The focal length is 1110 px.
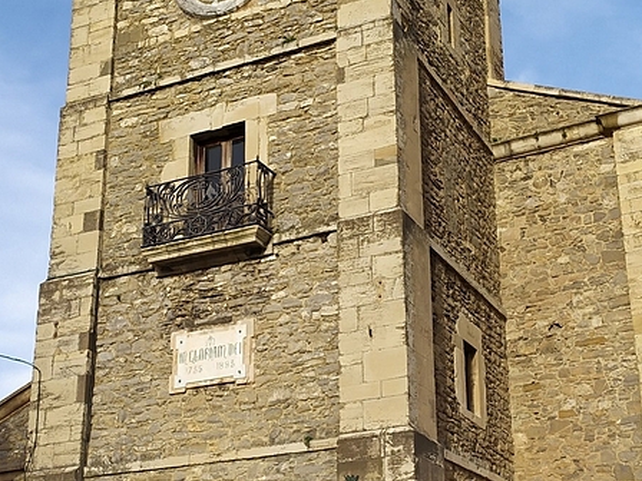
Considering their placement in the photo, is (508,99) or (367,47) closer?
(367,47)

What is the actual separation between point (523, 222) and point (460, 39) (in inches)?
103

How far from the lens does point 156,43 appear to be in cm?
1370

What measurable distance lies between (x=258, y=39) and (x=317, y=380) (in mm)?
4211

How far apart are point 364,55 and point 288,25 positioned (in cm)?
125

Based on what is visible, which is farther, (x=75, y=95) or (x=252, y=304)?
(x=75, y=95)

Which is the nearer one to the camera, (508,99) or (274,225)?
(274,225)

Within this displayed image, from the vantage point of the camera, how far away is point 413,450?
10260 millimetres

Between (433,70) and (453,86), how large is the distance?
731 mm

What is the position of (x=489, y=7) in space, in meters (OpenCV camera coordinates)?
(2.43, -3.37, 15.90)

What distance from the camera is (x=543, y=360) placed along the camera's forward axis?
13226mm

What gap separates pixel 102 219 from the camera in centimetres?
1308

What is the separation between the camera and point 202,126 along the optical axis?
12.8 metres

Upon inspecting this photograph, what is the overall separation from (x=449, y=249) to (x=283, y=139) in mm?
2242

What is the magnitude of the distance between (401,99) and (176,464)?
4475 mm

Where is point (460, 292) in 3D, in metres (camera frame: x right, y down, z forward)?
(1.59, 0.59, 12.51)

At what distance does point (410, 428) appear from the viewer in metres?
10.3

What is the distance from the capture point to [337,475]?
34.8 feet

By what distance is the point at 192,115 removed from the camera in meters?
13.0

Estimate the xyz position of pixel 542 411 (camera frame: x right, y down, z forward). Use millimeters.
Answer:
(2625, 2033, 13018)

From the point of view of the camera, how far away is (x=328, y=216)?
1166 centimetres
